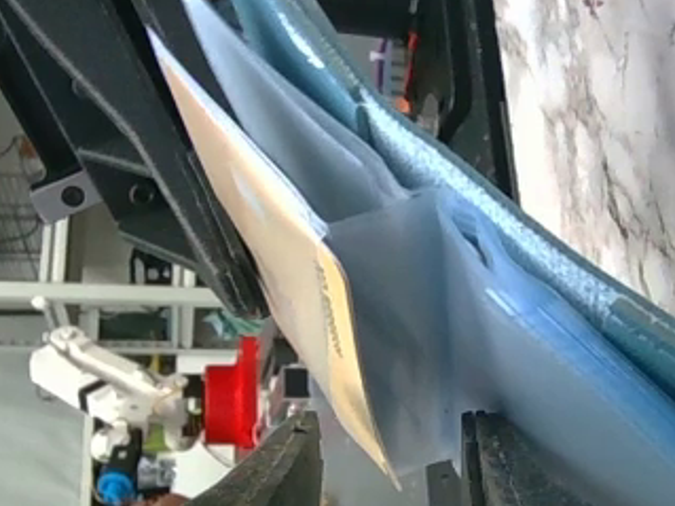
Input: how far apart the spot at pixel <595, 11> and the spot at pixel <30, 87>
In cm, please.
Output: roughly 17.4 centimetres
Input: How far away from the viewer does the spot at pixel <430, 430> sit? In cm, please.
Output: It's about 14.5 centimetres away.
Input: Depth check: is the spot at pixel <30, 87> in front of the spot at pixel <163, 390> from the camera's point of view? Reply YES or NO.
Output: YES
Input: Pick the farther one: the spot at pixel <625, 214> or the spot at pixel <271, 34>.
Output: The spot at pixel <625, 214>, it's more distant.
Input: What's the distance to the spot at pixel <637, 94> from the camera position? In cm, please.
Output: Depth: 24.2 centimetres.
